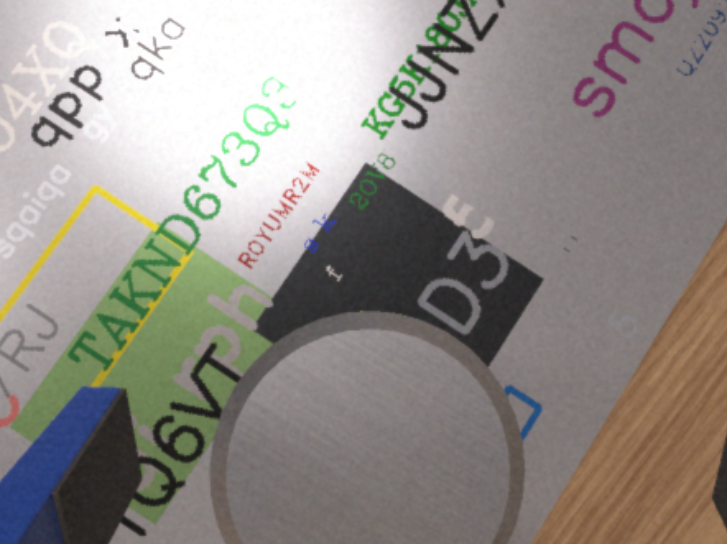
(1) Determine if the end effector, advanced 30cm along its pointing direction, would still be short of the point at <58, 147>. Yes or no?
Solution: no
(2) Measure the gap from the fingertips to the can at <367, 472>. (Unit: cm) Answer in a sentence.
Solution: The Euclidean distance from the gripper fingertips to the can at <367, 472> is 2.9cm.
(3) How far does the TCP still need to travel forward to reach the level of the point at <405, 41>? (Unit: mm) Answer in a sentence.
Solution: Along where the gripper points, the separation between its tips and the point at <405, 41> is 199mm.
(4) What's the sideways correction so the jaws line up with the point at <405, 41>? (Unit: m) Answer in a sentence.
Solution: Seen from the wrist camera, the point at <405, 41> is offset from the fingertips by 0.011m to the left.
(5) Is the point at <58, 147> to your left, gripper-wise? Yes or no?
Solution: yes
